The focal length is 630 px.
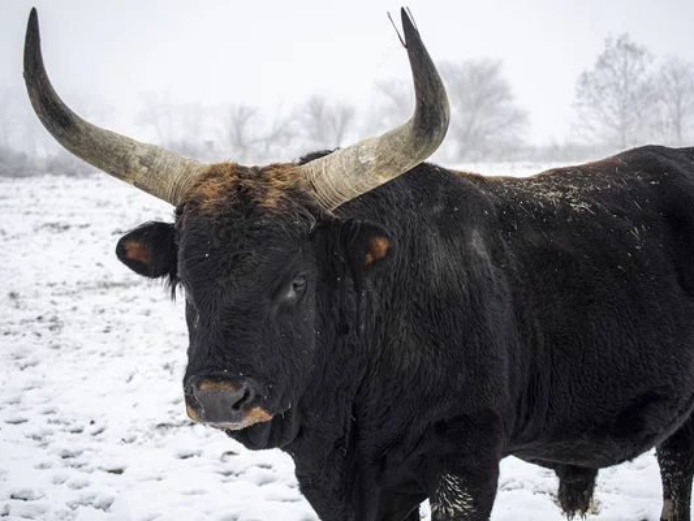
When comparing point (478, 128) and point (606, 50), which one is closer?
point (606, 50)

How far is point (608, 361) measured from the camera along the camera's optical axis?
411cm

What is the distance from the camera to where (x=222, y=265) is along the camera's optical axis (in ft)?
9.94

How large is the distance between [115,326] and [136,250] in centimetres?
775

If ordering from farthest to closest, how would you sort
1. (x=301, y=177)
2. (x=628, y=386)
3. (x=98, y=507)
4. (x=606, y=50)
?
(x=606, y=50)
(x=98, y=507)
(x=628, y=386)
(x=301, y=177)

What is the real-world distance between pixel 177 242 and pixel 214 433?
4.15 m

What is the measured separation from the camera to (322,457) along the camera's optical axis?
3.57 meters

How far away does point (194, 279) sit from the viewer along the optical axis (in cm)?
309

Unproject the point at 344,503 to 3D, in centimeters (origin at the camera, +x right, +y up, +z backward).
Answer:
(-1, -140, -365)

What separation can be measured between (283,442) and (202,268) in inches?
41.7

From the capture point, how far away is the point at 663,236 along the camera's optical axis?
466cm

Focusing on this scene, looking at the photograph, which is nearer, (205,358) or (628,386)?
(205,358)

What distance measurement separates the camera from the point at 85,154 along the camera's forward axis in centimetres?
341

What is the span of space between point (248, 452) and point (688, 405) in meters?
4.11

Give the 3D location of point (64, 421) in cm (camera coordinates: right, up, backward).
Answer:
(-320, -182, -719)

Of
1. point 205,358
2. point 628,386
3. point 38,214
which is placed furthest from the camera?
point 38,214

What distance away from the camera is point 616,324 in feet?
13.6

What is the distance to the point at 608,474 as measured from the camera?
20.3 ft

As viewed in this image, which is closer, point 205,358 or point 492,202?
point 205,358

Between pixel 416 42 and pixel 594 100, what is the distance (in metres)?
53.8

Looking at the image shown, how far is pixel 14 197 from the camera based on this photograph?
76.2 ft

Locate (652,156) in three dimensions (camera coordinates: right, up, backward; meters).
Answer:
(2.54, 0.86, -5.24)

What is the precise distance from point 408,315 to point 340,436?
2.56ft
